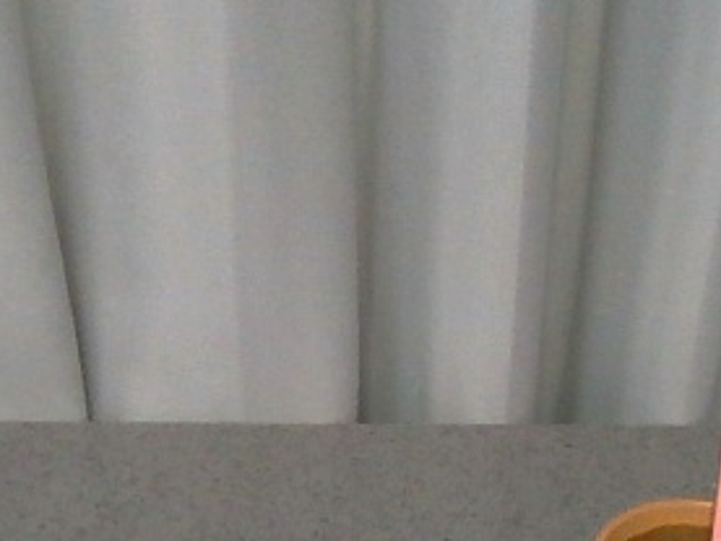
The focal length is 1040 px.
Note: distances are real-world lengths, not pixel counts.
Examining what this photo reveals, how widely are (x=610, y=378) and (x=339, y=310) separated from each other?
191mm

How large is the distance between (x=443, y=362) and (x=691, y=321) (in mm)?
151

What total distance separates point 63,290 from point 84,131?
0.095 m

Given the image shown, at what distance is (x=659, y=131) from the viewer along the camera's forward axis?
0.606 meters

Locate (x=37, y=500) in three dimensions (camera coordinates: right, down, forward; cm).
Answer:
(-18.1, 12.9, 56.8)

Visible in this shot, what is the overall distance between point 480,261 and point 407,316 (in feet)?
0.218

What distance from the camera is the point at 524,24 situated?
54.6 centimetres

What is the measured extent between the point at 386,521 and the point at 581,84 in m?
0.275

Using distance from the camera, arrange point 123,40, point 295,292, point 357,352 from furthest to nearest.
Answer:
point 357,352 → point 295,292 → point 123,40

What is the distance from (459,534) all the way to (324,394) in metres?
0.143

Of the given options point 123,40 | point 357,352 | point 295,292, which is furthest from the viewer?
point 357,352

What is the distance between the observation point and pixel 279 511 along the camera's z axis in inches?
22.11

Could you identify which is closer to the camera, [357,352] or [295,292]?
[295,292]

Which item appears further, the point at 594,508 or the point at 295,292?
the point at 295,292

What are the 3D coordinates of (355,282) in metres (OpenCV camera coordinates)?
(-0.003, 0.008, 0.634)

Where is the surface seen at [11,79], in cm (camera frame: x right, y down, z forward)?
(-18.5, -10.0, 55.9)

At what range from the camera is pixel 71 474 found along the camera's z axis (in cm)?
59.1

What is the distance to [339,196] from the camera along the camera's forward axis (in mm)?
599

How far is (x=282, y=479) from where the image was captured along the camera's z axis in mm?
587

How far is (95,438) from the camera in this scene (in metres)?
0.625

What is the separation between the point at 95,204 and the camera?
2.001ft

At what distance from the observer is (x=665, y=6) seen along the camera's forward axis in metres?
0.583

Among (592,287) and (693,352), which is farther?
(592,287)
